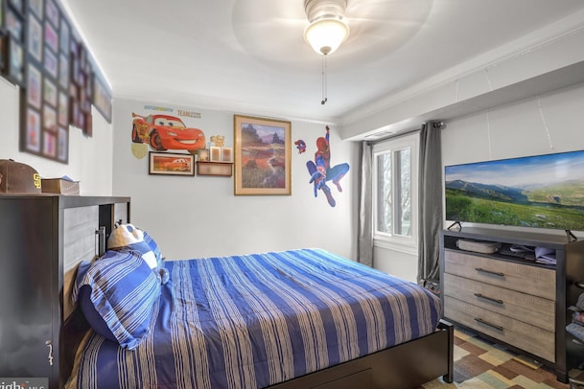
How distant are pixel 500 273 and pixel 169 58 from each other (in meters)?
3.44

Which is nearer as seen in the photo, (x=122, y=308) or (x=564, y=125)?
(x=122, y=308)

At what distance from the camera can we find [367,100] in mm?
3415

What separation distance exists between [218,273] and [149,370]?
113 centimetres

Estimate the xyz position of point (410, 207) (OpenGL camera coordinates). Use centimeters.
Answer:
(165, -18, -370)

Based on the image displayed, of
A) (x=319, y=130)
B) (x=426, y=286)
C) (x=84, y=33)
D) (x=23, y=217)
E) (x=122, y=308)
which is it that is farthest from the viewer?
(x=319, y=130)

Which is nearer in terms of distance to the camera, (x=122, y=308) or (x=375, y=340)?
(x=122, y=308)

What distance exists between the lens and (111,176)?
9.88ft

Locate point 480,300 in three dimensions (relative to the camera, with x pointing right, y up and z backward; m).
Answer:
(1.69, -0.95, -2.40)

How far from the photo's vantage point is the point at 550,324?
1942 millimetres

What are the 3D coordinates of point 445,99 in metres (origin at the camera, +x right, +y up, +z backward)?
(1.53, 0.95, -2.67)

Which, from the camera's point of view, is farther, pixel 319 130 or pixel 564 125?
pixel 319 130

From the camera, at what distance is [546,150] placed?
7.73 feet

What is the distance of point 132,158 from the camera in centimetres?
310

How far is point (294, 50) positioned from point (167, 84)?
5.07ft

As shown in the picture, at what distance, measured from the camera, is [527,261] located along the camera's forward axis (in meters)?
2.15

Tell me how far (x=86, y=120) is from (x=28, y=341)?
185 cm

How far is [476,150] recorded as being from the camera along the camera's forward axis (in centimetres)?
289

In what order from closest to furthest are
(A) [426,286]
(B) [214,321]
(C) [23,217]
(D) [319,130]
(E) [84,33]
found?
(C) [23,217]
(B) [214,321]
(E) [84,33]
(A) [426,286]
(D) [319,130]

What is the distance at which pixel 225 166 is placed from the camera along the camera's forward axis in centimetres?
350

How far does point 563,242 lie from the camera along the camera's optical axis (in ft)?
6.32

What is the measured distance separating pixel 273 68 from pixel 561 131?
8.38 feet

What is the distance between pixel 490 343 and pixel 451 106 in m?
2.24
